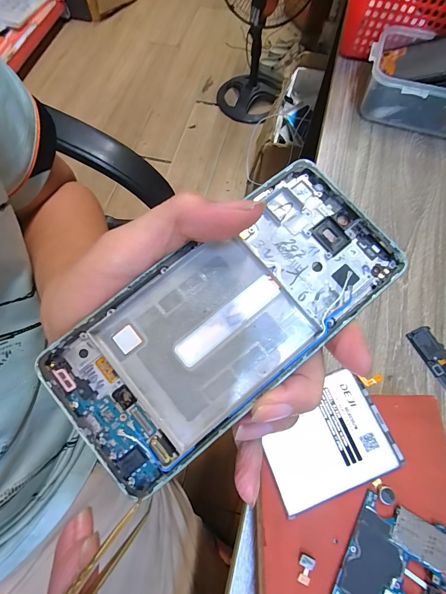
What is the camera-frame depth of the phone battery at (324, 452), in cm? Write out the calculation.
Edges: (270, 469), (380, 414)
True size across the line of sight ≈ 7.4 cm
Apparent size = √((380 - 270)² + (469 - 414)²) = 123 px
Focal length ≈ 300 px
Distance from the camera = focal length × true size / apparent size = 300 × 7.4 / 123 = 18.0 cm
